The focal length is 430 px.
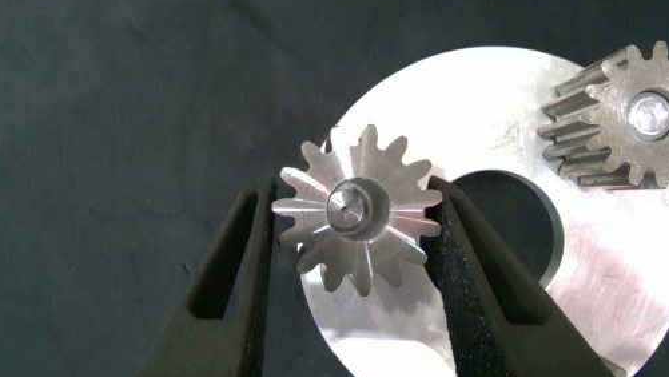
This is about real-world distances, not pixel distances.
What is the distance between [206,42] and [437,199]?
4.25 inches

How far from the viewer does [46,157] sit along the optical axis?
16.2 cm

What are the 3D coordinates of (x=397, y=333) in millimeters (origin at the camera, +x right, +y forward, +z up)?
(23, 156, -53)

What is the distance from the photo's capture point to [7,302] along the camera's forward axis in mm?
161

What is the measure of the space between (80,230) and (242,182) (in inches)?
2.60

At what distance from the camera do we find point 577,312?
15.7 cm

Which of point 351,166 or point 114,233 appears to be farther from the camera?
point 114,233

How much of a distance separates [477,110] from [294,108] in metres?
0.066

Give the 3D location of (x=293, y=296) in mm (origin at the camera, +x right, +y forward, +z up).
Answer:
(-16, 162, -41)

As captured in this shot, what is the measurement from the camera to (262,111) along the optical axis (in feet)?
0.533

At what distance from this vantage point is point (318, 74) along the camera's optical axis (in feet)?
0.535

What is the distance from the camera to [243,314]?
7.5 cm

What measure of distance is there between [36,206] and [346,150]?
0.130 m

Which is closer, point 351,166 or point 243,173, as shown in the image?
point 351,166

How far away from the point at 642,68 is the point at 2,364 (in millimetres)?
246

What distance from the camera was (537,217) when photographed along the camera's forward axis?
0.163 meters

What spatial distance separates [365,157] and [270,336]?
8.9 centimetres

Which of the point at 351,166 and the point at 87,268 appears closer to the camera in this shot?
the point at 351,166

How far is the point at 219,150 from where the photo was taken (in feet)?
0.532

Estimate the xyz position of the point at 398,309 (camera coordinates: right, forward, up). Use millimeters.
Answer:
(23, 156, -44)

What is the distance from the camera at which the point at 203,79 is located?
0.163 meters
